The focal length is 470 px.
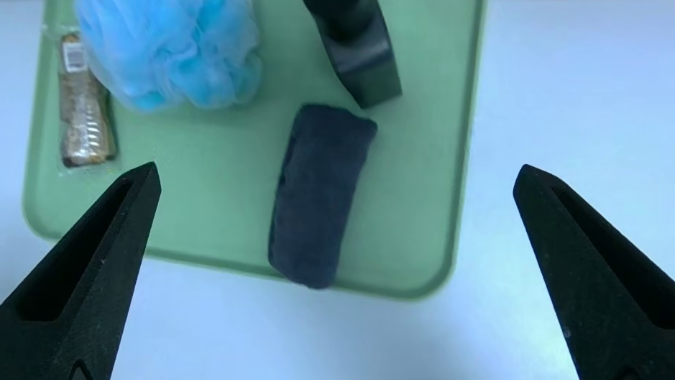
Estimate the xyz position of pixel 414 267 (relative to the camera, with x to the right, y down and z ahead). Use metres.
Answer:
(0.055, 0.057, 0.346)

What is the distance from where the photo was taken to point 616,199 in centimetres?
32.5

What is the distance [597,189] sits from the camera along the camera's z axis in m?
0.33

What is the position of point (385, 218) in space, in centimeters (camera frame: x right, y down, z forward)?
(3.5, 2.1, 35.1)

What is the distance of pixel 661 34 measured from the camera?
327mm

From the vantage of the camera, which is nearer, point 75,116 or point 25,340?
point 25,340

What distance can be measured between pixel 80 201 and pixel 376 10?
314 millimetres

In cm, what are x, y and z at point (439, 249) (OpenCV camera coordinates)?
(7.2, 4.3, 34.3)

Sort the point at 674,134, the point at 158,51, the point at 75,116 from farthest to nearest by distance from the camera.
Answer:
the point at 75,116
the point at 674,134
the point at 158,51

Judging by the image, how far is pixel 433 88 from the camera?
0.35 meters

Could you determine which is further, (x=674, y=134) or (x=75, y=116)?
(x=75, y=116)

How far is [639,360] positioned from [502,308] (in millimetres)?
274

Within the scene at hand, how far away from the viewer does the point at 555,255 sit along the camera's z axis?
10.2cm

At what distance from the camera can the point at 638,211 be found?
322mm

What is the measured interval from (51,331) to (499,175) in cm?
31.7

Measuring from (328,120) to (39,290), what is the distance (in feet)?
0.83

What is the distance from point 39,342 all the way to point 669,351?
0.297 ft

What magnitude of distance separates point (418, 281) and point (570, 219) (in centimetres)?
25.6

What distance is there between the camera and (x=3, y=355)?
6.0cm

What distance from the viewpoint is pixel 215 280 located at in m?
0.38

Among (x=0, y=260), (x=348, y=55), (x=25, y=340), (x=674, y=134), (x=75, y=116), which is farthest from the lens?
(x=0, y=260)

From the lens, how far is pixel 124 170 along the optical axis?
39.5 centimetres

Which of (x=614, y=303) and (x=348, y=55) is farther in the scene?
(x=348, y=55)
